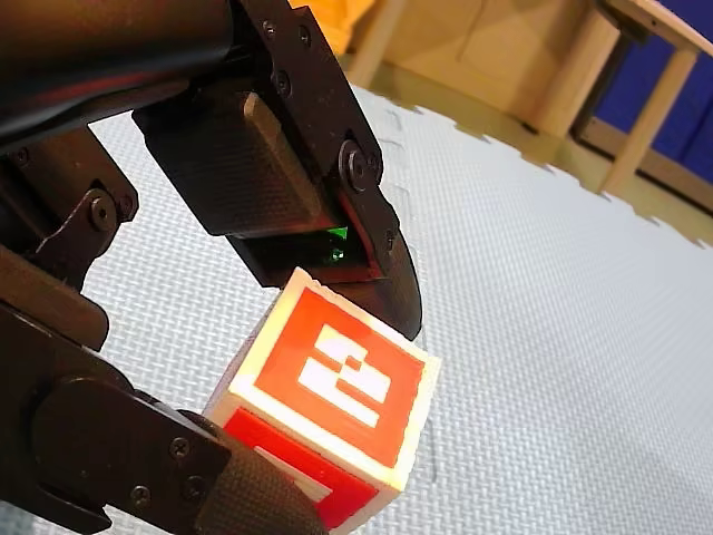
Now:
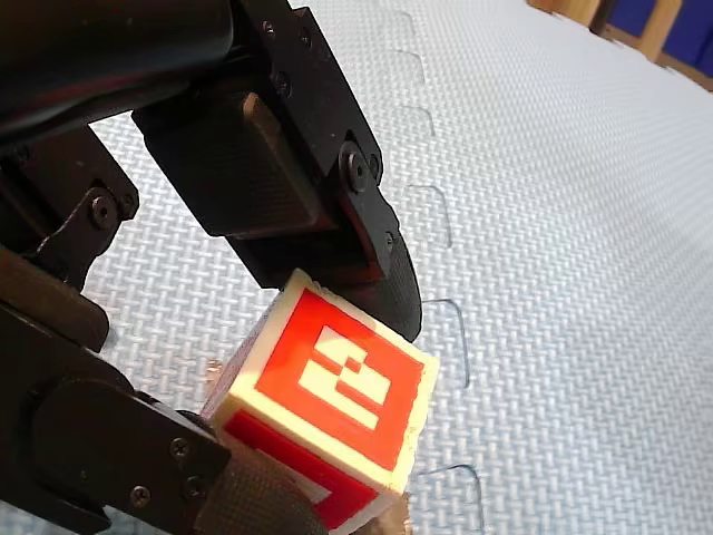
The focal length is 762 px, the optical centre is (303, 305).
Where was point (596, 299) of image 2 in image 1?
[556, 520]
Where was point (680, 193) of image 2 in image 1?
[649, 383]
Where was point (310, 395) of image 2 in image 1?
moved
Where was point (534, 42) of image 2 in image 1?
[526, 211]
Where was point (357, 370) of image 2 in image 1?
moved
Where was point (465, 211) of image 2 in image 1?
[447, 440]
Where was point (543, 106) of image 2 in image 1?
[529, 298]
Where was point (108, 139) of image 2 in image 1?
[130, 369]
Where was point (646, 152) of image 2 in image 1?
[623, 338]
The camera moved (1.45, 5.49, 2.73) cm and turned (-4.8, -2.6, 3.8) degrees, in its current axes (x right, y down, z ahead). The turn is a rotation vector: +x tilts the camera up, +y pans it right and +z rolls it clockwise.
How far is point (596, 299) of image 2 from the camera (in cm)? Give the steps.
Match in image 1: (556, 520)
Lens distortion: too large to triangulate
Estimated depth ~ 23.4 cm
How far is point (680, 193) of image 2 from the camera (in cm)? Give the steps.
Match in image 1: (649, 383)
Lens distortion: too large to triangulate
Estimated depth ~ 32.7 cm
